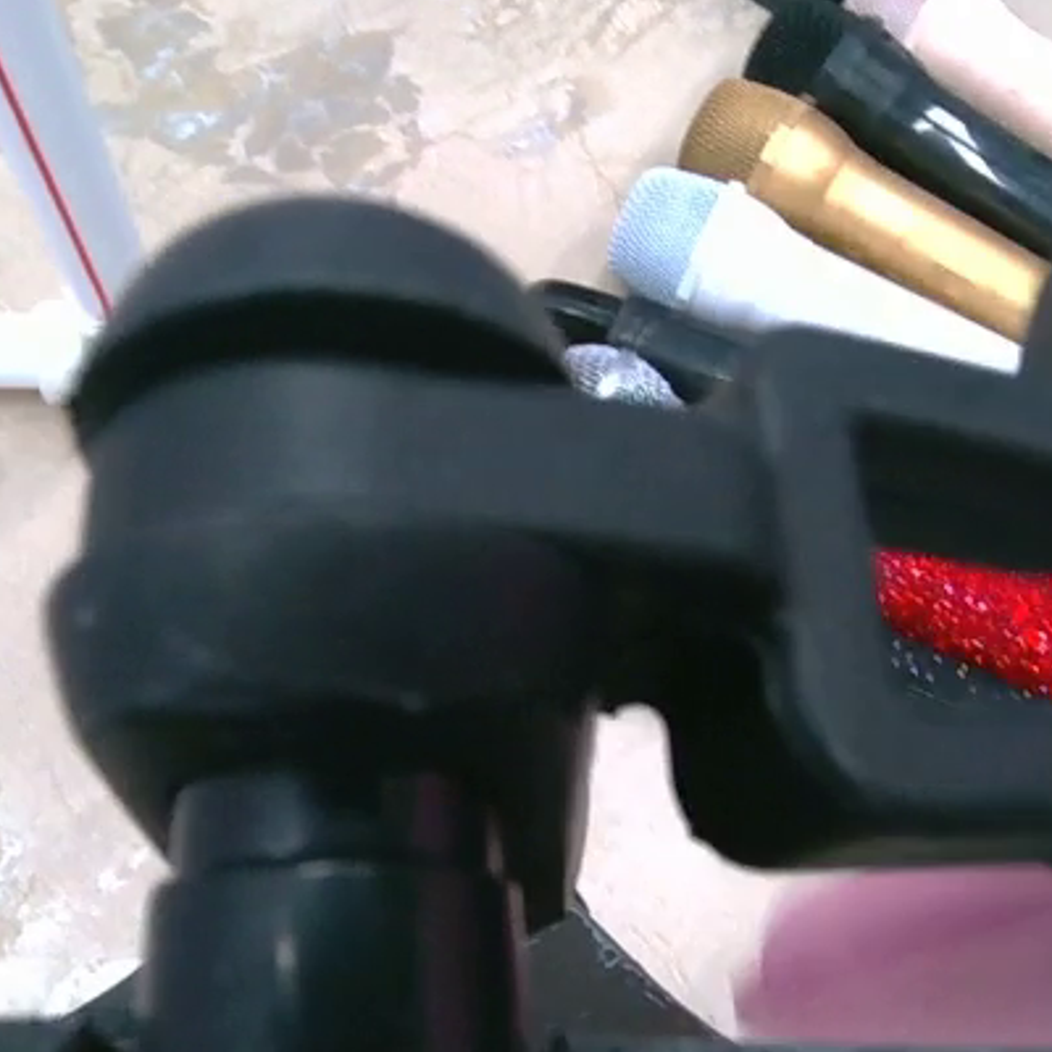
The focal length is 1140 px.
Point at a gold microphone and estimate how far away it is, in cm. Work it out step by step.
Location: (764, 143)
Endpoints: (844, 253), (888, 172)
Apparent size = √((888 − 844)² + (253 − 172)²) = 92 px
True size ≈ 3.2 cm
Distance from the camera = focal length × true size ÷ apparent size = 1140 × 3.2 ÷ 92 = 39.7 cm
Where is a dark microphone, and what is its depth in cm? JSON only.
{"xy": [827, 51], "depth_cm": 41.0}
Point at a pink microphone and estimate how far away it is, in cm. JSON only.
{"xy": [1034, 88], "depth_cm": 41.5}
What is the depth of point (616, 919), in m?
0.336
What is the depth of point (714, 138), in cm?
39.9
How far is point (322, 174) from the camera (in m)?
0.430
